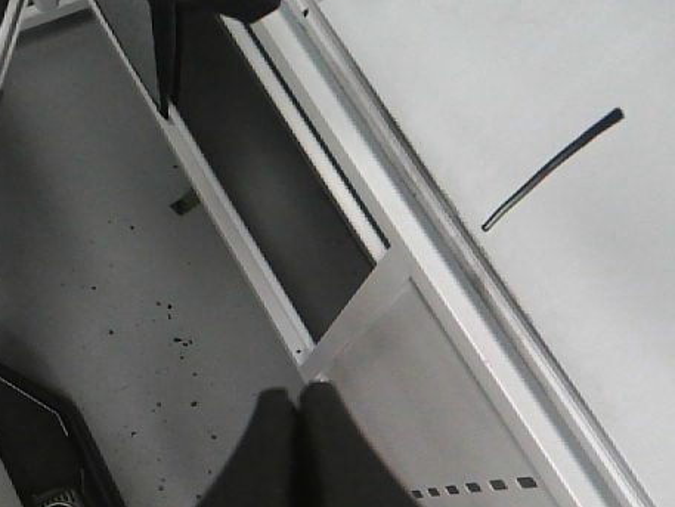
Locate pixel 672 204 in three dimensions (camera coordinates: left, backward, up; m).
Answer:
(-0.100, -0.222, 0.015)

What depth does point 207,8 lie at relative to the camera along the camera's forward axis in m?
0.232

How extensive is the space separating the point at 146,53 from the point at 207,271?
538mm

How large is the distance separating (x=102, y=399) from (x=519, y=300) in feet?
2.892

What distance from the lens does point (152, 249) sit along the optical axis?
116.9 centimetres

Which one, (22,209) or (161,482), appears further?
(22,209)

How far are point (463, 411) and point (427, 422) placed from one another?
0.220ft

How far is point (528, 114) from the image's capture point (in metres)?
0.260

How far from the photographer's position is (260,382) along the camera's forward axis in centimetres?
112.5

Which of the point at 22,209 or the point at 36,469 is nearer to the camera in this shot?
the point at 36,469

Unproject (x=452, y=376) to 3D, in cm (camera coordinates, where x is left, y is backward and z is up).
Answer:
(-6.8, -43.2, -7.2)

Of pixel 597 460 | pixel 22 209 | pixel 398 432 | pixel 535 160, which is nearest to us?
pixel 535 160

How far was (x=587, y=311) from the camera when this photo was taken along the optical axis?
11.08 inches

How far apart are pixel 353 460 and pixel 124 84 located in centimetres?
127.3

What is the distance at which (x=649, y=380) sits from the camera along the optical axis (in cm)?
26.8

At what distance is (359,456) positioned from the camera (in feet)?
0.291

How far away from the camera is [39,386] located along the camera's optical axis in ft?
3.324

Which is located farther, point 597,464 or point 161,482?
point 161,482

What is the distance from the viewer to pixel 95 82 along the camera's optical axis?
1250 millimetres

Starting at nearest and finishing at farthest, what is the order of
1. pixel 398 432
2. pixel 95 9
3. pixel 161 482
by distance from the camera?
pixel 398 432 < pixel 95 9 < pixel 161 482

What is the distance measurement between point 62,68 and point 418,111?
1.092m

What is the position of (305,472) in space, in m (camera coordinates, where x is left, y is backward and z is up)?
(0.004, -0.090, -0.027)

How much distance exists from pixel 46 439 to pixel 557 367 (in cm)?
79.6
